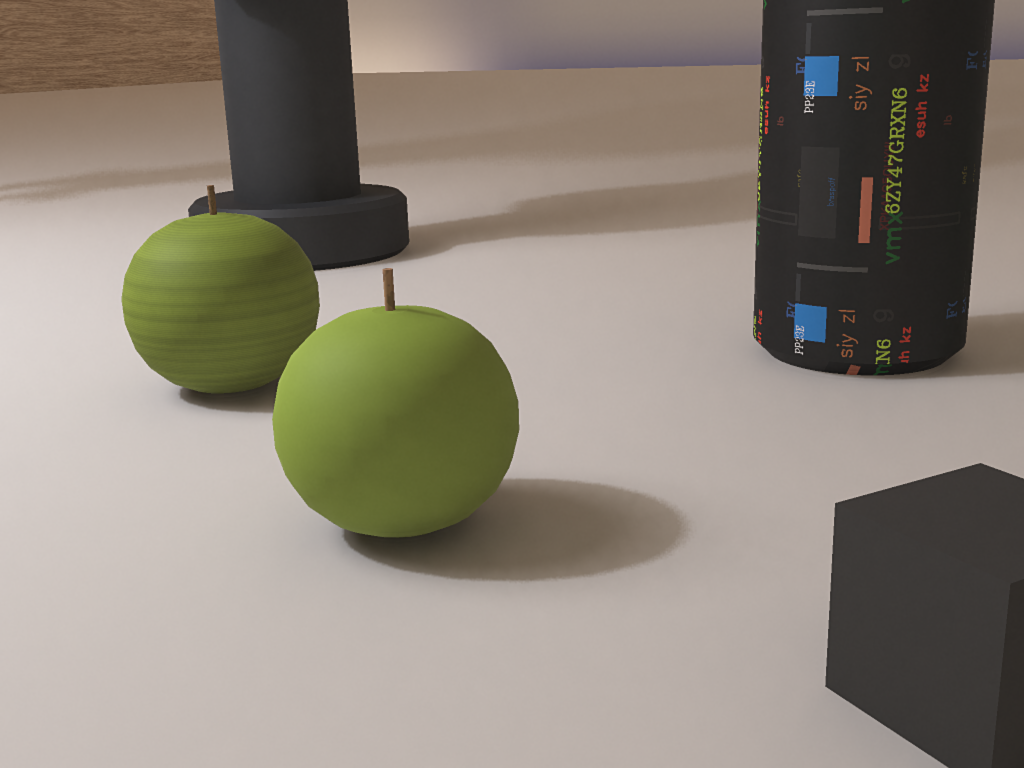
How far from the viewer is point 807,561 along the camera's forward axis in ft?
0.875

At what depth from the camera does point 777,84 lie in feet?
1.308

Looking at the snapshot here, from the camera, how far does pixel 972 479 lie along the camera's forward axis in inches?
8.39

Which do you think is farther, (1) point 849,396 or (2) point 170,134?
(2) point 170,134

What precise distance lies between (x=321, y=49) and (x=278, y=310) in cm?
29.3

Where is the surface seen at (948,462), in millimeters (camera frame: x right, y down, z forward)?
(124, 22, 325)

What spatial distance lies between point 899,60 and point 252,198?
393 mm

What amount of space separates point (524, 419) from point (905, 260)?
0.143 m

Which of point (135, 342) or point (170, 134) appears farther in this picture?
point (170, 134)

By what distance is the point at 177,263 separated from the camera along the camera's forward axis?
38.0cm

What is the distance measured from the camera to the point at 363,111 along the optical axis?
7.276 ft

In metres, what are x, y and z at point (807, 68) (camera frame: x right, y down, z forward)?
(0.100, -0.107, 0.385)

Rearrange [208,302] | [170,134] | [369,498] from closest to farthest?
[369,498] < [208,302] < [170,134]

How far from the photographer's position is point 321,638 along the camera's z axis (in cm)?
23.9

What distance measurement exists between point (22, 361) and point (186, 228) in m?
0.125

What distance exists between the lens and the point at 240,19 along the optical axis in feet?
2.042

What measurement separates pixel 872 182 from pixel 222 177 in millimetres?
859

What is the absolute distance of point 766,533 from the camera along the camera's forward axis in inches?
11.11

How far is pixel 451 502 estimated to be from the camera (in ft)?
0.880

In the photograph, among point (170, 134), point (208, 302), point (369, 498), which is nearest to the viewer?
point (369, 498)

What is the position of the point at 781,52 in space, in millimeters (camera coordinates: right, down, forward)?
(93, -115, 394)

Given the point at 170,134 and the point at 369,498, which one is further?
the point at 170,134

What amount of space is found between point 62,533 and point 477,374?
120 millimetres
